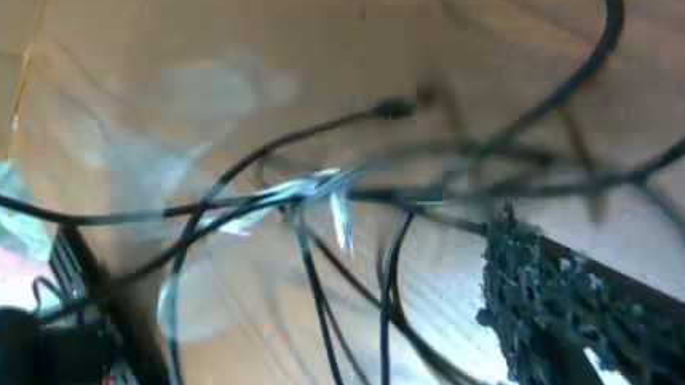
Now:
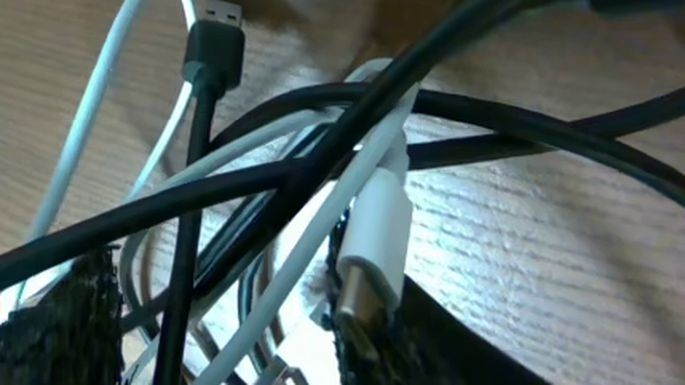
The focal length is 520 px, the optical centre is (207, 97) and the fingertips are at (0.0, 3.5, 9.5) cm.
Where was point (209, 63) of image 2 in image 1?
[386, 114]
